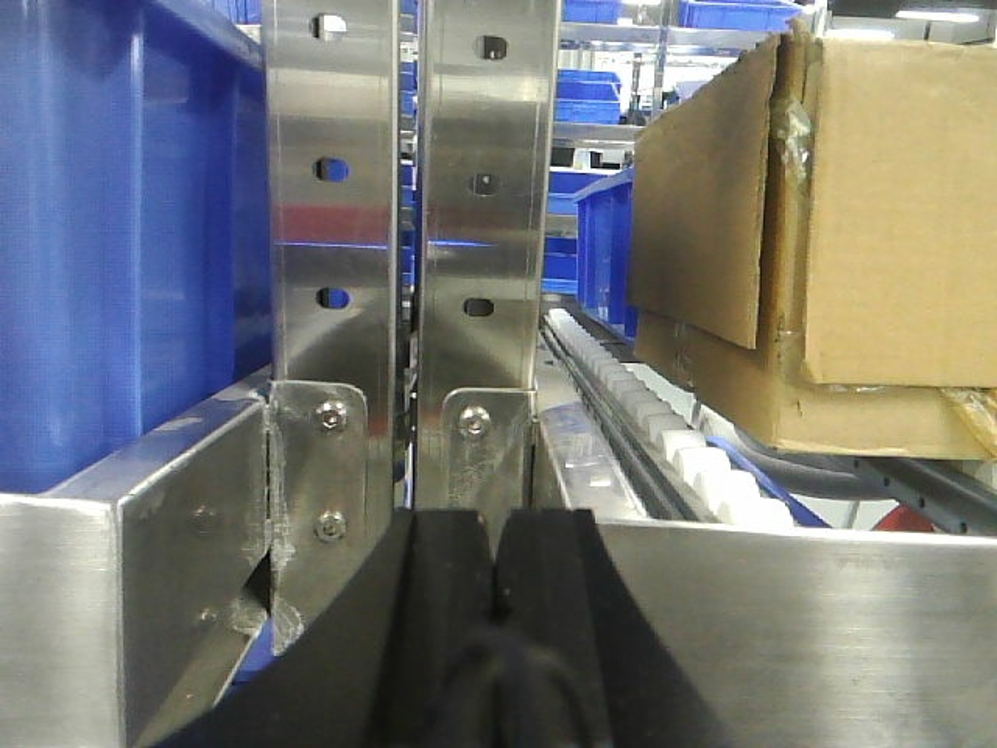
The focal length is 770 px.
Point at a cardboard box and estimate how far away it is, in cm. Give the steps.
Pixel: (815, 261)
Edge pixels: (808, 449), (826, 42)
Size in pixels = √((826 − 808)² + (449 − 42)²) = 407 px
Real size ≈ 18.3 cm
Distance from the camera = focal length × real size ÷ size in pixels = 770 × 18.3 ÷ 407 = 34.6 cm
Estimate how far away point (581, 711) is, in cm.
6.8
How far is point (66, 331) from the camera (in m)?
0.228
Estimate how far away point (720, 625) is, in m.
0.202
